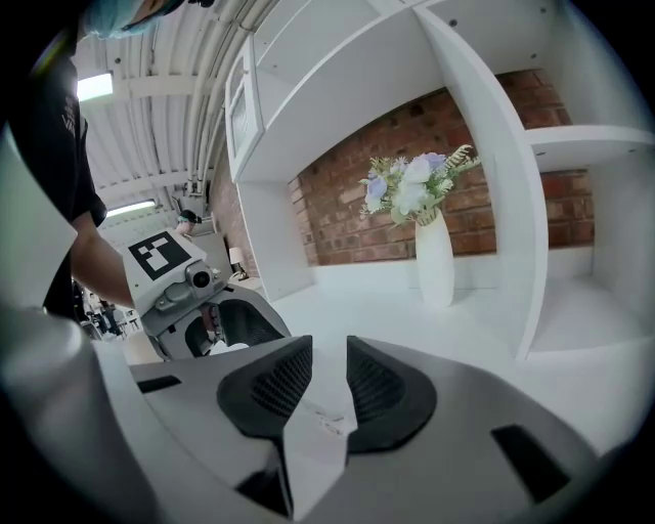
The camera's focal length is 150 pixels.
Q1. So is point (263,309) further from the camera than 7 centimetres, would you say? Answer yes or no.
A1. yes

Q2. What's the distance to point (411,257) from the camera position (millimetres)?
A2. around 470 millimetres

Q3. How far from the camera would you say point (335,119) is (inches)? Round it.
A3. around 13 inches

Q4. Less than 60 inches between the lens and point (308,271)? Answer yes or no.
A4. yes

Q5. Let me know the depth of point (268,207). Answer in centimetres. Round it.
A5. around 62 centimetres

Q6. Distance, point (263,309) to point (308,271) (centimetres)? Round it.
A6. around 58 centimetres

